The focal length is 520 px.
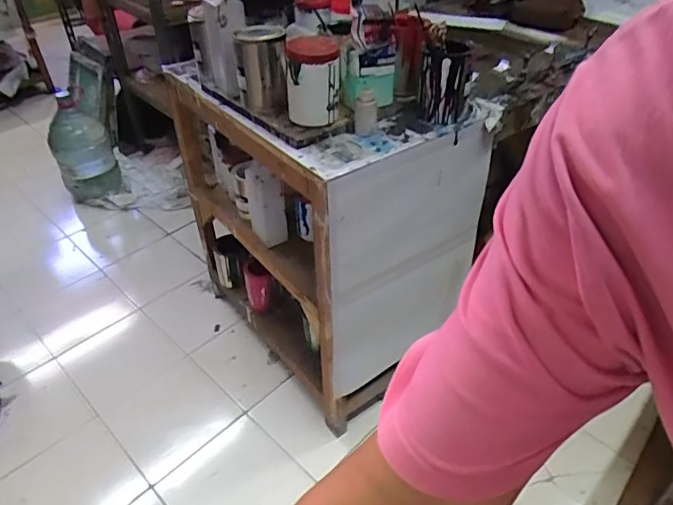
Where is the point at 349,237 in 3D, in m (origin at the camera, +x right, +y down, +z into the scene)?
(0.026, -0.030, 1.014)

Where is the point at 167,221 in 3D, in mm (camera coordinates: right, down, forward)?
(-755, -137, 2318)

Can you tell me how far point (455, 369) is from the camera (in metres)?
0.271

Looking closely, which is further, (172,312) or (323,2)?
(172,312)

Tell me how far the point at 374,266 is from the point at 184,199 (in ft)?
4.861

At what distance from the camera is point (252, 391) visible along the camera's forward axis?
156.6 centimetres

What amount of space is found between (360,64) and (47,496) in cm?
131.7

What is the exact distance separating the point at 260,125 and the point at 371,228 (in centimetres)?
31.2

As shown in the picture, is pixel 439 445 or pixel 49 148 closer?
pixel 439 445

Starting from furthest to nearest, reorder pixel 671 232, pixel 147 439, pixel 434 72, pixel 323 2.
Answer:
1. pixel 147 439
2. pixel 323 2
3. pixel 434 72
4. pixel 671 232

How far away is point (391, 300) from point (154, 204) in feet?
4.957

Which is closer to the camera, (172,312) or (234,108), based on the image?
(234,108)

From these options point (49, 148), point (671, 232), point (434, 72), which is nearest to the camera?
point (671, 232)

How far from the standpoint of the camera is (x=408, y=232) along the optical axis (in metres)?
1.138

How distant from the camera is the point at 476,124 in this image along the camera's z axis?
1109mm

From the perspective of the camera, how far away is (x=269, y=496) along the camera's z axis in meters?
1.383

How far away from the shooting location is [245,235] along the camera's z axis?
1.446 metres

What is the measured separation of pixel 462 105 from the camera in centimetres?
108.9

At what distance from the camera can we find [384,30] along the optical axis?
1.071 meters

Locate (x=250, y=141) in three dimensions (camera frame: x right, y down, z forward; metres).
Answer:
(-0.188, -0.242, 1.130)

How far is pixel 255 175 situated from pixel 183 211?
1150 mm

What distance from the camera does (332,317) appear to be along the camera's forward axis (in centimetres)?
114.0

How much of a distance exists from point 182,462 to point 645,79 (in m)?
1.528
